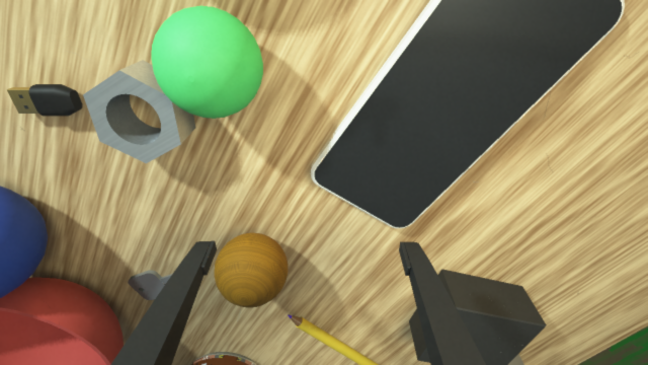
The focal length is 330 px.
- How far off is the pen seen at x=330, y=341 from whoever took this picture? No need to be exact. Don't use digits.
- two hundred fifty-eight millimetres
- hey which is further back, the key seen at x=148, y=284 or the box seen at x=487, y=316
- the key
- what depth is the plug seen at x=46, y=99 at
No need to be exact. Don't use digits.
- one hundred fifty-eight millimetres
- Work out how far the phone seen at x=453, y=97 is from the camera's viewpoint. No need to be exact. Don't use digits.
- one hundred fifty-five millimetres
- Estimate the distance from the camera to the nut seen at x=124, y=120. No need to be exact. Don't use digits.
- one hundred sixty-two millimetres
